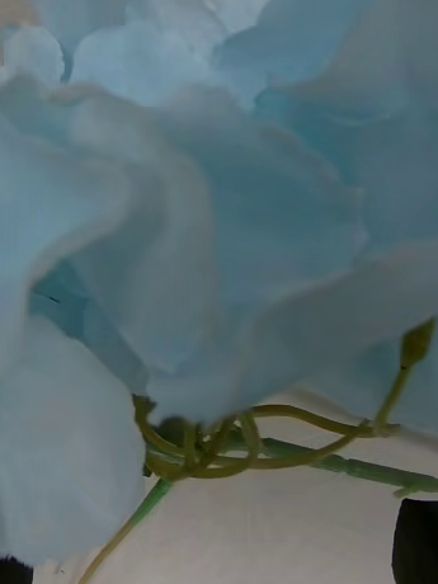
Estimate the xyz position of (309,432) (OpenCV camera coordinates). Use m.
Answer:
(0.030, 0.046, 0.167)

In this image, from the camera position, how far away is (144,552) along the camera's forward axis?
0.623ft

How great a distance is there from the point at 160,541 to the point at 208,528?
19mm

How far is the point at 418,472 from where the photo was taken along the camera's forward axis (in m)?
0.176

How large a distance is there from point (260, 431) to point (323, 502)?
0.040 m

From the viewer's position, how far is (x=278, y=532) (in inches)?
7.35

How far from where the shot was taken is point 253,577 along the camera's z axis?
19.7 cm

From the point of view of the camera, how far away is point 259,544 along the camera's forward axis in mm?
189

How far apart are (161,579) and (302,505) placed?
0.065 metres

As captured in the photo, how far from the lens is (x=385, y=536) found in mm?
189

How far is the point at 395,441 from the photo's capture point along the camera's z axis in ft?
0.556

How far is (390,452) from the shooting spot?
0.563ft

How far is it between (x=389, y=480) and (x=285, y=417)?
4.7 centimetres

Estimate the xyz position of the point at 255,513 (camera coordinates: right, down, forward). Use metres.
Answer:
(0.013, 0.079, 0.182)

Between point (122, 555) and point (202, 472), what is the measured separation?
53 millimetres

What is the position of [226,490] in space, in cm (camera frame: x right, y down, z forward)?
(0.3, 6.9, 17.7)

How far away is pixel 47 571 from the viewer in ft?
0.635
